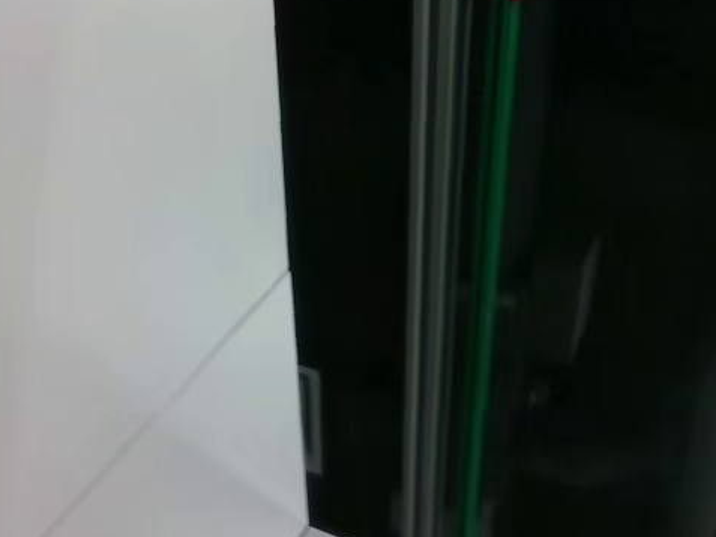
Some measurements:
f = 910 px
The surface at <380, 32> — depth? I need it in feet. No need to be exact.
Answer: 8
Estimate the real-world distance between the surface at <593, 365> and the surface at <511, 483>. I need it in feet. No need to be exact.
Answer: 2
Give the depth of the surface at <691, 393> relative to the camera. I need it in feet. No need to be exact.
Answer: 8
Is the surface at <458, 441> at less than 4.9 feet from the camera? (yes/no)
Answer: No
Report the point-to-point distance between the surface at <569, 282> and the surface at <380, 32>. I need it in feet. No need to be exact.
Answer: 3
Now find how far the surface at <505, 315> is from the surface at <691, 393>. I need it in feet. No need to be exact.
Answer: 2
